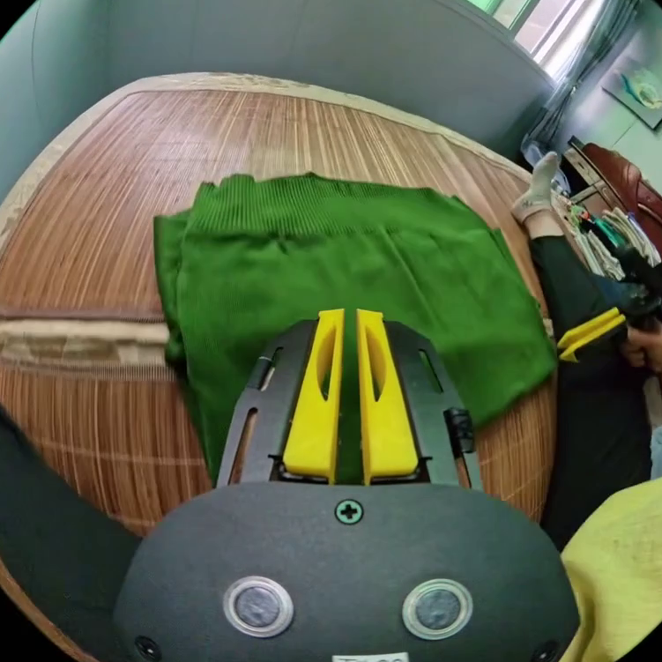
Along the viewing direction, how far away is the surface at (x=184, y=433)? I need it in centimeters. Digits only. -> 18.6
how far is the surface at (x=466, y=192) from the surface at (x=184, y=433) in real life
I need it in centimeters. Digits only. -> 68.9
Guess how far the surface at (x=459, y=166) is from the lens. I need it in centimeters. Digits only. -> 55.1
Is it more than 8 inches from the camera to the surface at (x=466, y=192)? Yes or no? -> yes
